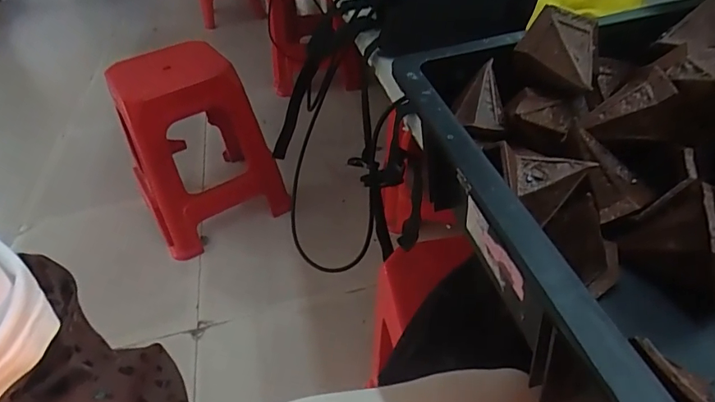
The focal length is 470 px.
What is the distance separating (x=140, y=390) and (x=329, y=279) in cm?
94.4

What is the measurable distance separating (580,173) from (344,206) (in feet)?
3.965

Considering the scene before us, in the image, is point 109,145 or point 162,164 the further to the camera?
point 109,145

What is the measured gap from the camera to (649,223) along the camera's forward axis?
0.283 meters

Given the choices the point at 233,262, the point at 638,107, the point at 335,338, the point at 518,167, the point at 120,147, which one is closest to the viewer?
the point at 518,167

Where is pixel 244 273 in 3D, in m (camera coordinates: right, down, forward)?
(-0.300, 0.192, 1.256)

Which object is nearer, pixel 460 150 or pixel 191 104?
pixel 460 150

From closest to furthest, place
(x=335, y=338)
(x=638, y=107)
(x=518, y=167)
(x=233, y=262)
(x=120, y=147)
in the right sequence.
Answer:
1. (x=518, y=167)
2. (x=638, y=107)
3. (x=335, y=338)
4. (x=233, y=262)
5. (x=120, y=147)

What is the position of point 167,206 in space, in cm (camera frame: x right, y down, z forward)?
(-50.9, 1.4, 126.9)

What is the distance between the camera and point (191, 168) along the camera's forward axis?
165.2cm

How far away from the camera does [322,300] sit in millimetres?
1190

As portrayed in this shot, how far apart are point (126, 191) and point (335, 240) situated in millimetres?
1030

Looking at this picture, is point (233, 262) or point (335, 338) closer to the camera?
point (335, 338)

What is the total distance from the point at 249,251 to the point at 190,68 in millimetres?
510

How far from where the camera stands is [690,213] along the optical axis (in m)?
0.266

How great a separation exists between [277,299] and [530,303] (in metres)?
1.026

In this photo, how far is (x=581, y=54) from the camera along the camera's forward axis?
1.115 feet

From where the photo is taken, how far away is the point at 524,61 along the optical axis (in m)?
0.353

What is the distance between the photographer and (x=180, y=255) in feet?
4.410

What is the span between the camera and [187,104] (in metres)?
1.192

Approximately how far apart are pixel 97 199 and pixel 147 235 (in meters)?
0.257

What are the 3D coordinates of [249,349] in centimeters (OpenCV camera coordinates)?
(-26.9, 37.3, 118.9)

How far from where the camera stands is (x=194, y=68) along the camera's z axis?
1228 millimetres
